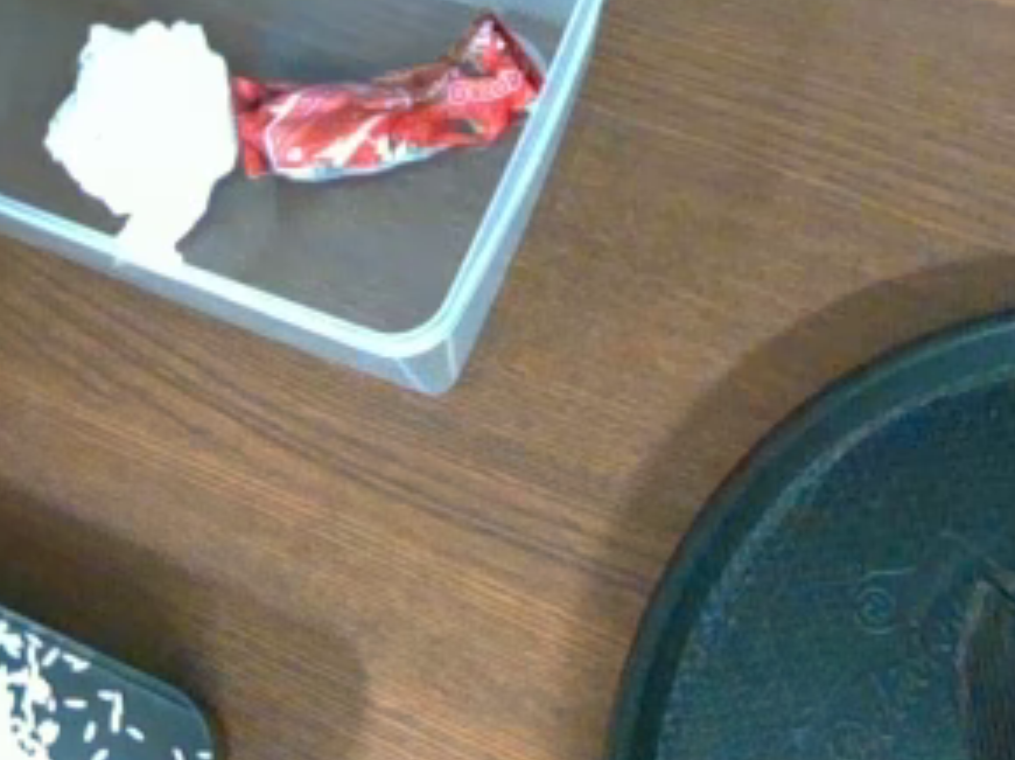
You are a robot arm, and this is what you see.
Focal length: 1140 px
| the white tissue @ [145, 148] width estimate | 7.2 cm |
